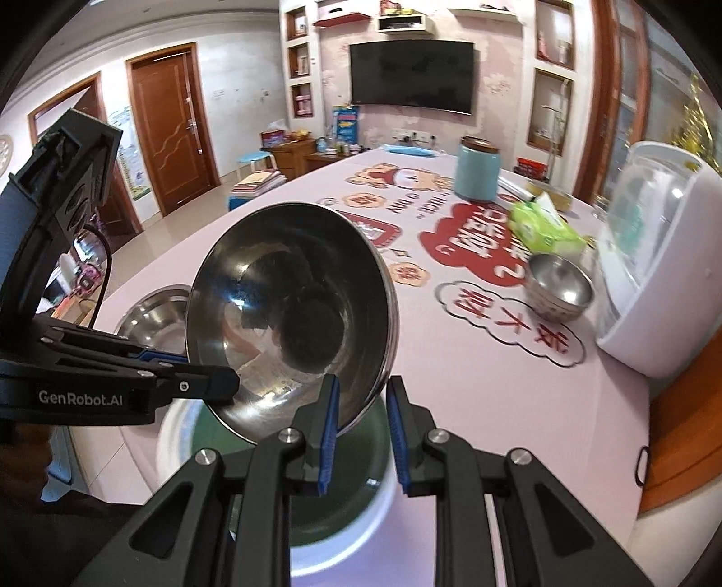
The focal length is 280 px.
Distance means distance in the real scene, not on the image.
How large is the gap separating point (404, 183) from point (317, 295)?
1.910ft

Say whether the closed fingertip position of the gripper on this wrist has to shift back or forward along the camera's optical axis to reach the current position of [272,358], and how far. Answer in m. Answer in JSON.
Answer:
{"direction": "forward", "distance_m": 0.034}

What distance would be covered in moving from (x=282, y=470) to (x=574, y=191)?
1.776 m

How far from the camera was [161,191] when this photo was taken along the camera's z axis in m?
2.443

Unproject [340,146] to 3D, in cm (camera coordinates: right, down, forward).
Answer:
(-20.3, -149.0, 216.5)

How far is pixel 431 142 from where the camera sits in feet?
6.310

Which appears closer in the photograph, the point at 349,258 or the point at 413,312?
the point at 349,258

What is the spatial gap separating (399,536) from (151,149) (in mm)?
3747

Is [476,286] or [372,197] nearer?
[476,286]

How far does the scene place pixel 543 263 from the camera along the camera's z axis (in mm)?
318

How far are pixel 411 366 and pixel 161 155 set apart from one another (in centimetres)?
365.0

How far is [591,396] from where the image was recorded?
0.227 m

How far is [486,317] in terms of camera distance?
1.047 feet

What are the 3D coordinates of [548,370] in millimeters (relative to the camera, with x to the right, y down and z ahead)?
(213, 67, 259)

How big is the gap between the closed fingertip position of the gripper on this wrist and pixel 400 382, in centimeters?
2.6

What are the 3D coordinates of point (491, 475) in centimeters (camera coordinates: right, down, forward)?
(3.5, 4.5, 6.0)

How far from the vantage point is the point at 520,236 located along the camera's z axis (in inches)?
17.29

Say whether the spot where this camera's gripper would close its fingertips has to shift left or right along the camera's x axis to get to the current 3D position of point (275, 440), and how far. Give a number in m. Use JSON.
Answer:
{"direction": "left", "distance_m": 0.027}

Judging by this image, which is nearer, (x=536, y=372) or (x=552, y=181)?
(x=536, y=372)

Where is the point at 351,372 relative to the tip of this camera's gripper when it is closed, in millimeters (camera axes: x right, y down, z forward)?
(-7, -4, 15)

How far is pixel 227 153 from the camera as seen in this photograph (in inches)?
113.43

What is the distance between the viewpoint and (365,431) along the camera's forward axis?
0.185m

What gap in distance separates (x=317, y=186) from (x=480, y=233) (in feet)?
1.343

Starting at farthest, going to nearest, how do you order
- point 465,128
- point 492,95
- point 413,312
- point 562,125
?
point 465,128 > point 492,95 > point 562,125 > point 413,312

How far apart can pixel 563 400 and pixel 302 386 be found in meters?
0.270

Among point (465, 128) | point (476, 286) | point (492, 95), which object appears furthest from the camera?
point (465, 128)

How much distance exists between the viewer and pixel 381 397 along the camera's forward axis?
0.652 ft
